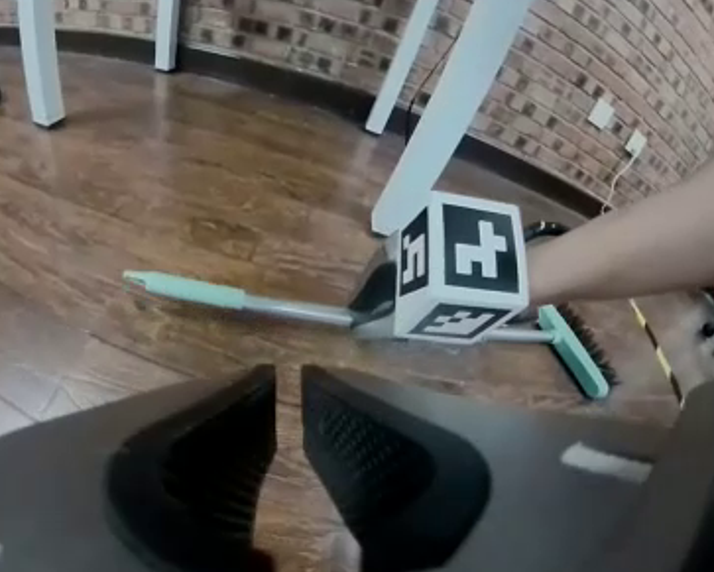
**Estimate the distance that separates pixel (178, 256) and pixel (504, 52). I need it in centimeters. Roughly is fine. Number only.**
50

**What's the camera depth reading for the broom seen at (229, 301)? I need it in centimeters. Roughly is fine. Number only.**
28

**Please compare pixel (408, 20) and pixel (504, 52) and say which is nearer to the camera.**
pixel (504, 52)

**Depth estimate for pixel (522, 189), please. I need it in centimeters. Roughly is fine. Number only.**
107

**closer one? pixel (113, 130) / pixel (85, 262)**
pixel (85, 262)

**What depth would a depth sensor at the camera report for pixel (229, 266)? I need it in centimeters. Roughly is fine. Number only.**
36

